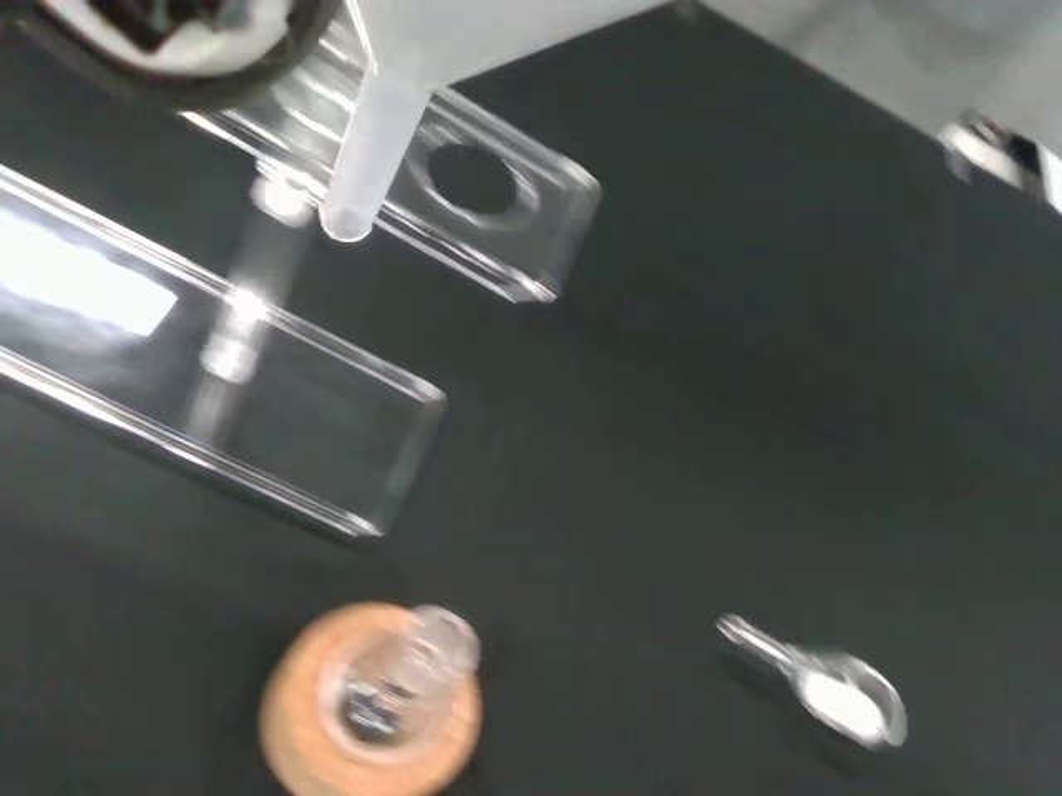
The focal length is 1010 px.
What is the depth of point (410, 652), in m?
0.362
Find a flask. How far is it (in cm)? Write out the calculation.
Pixel: (392, 690)
Opposite edges: (361, 652), (450, 703)
Size in pixels = sqrt((450 - 361)^2 + (703 - 652)^2) = 103 px
True size: about 4.2 cm
Distance = focal length * true size / size in pixels = 1010 * 4.2 / 103 = 41.2 cm
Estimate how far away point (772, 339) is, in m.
0.683
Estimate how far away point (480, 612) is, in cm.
47.2
